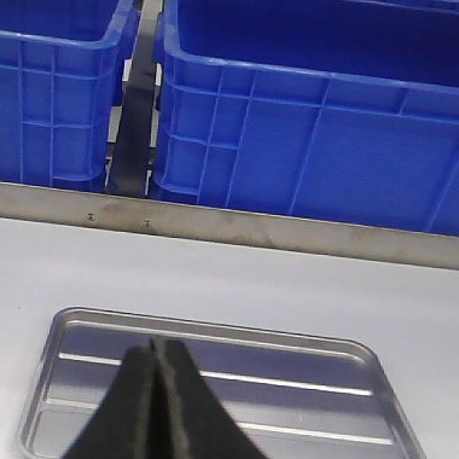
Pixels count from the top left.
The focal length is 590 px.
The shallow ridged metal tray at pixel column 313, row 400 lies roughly 311mm from the fingertips.
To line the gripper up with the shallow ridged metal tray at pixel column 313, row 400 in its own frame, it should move 107mm right and 176mm down.
